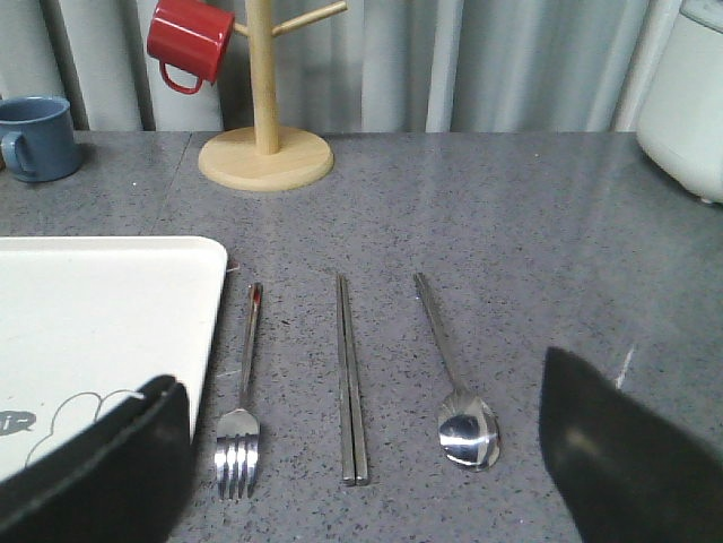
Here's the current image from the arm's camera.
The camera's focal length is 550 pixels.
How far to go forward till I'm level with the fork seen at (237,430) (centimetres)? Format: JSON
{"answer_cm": 17.1}
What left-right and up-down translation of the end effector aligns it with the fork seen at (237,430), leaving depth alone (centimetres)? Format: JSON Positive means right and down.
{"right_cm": -7.4, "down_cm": 13.6}
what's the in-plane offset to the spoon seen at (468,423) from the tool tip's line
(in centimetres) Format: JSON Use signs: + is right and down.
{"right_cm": 6.3, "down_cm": 14.3}
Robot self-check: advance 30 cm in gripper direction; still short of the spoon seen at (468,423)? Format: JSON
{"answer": false}
